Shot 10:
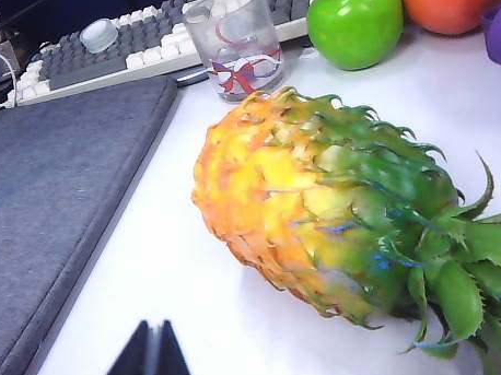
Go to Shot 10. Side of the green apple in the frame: right.
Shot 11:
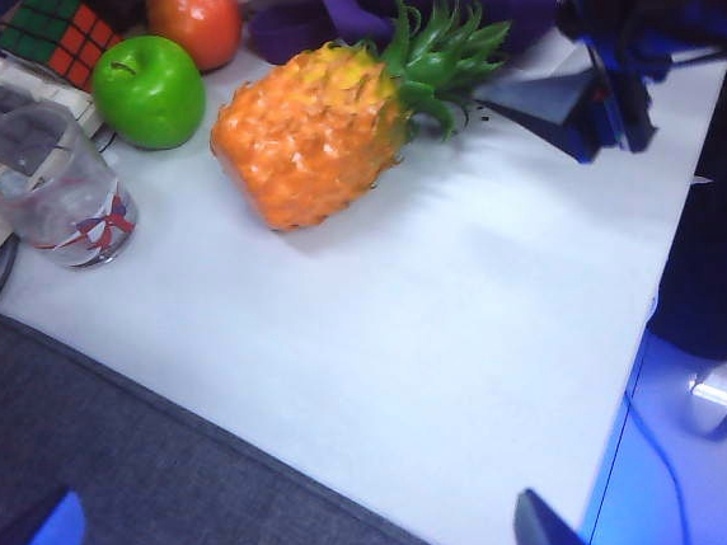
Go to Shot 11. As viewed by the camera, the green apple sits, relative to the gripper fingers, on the left.
